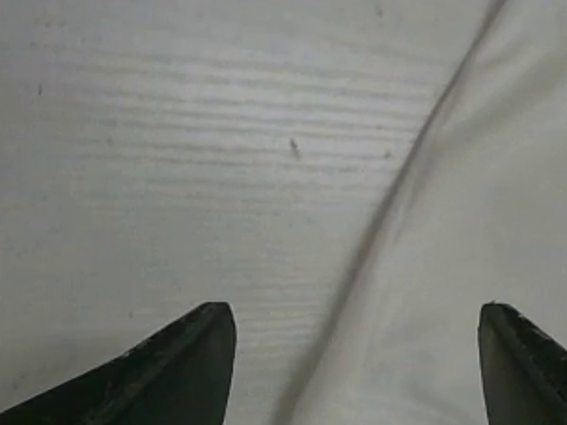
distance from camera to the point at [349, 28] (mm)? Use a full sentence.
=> The estimated depth of the point at [349, 28] from the camera is 217 mm.
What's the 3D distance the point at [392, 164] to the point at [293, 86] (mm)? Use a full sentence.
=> The 3D distance between the point at [392, 164] and the point at [293, 86] comes to 38 mm.
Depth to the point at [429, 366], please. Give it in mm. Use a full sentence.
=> The camera sees the point at [429, 366] at a depth of 222 mm.
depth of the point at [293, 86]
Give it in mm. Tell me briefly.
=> The depth at the point at [293, 86] is 210 mm.
